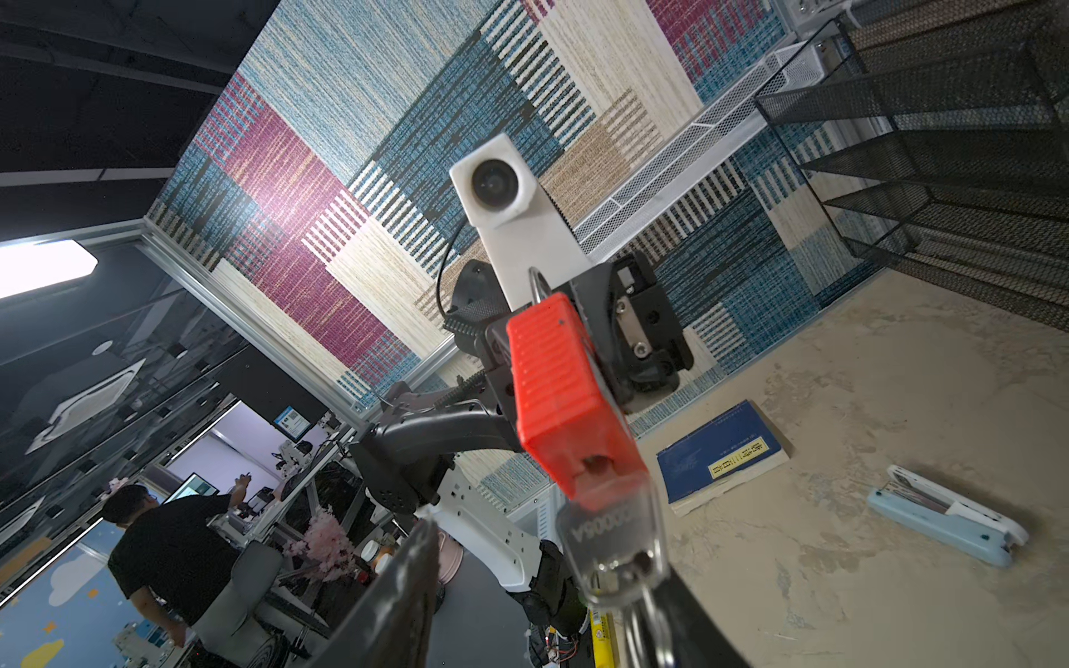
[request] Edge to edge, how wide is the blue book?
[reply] 11.3 centimeters
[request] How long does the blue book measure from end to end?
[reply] 18.2 centimeters
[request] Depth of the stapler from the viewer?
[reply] 39.7 centimeters
